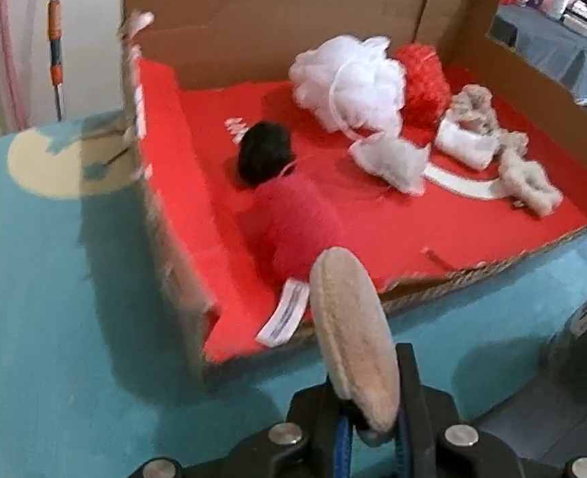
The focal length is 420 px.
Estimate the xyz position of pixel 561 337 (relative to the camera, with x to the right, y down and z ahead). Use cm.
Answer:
(13.9, 5.3, 18.1)

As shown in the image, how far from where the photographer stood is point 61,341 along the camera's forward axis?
0.174 metres

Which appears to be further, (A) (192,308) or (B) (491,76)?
(B) (491,76)

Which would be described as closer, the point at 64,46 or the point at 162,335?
the point at 162,335

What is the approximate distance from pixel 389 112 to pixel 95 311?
236 mm

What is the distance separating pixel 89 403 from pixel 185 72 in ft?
0.864

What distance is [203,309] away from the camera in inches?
5.07

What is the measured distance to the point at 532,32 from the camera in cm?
71.4

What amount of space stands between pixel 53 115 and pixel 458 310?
1.265m

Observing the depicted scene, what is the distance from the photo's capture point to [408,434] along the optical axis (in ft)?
0.240

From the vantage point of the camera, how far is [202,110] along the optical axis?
0.316m

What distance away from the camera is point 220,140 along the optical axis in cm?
29.0

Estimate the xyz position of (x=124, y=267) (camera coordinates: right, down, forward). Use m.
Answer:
(-0.091, 0.014, 0.209)

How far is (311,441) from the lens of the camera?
76 mm

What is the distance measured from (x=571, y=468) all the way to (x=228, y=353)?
113 millimetres

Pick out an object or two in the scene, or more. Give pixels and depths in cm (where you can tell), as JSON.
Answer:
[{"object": "red plush", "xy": [296, 221], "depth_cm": 20.4}, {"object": "white mesh pouf", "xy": [351, 75]}]

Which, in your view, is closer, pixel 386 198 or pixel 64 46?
pixel 386 198

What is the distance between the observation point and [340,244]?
199mm
